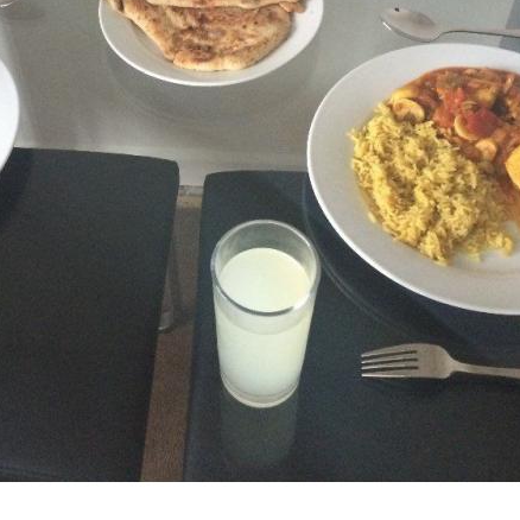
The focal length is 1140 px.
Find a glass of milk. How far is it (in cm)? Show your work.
Location: (262, 309)
Edges: (260, 404), (267, 221)
Apparent size = √((267 − 260)² + (404 − 221)²) = 183 px
Actual size ≈ 12.6 cm
Distance from the camera = focal length × actual size / apparent size = 1140 × 12.6 / 183 = 78.5 cm
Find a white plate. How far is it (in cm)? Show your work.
Location: (171, 74)
Edges: (114, 52), (309, 43)
Apparent size = √((309 − 114)² + (52 − 43)²) = 195 px
Actual size ≈ 16.5 cm
Distance from the camera = focal length × actual size / apparent size = 1140 × 16.5 / 195 = 96.5 cm
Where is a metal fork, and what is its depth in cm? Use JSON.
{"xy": [446, 367], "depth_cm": 82.7}
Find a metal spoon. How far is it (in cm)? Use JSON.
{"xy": [433, 31], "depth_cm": 102.1}
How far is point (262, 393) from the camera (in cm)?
83.0
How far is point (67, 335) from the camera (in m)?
0.91
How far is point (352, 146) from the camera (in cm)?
88.8
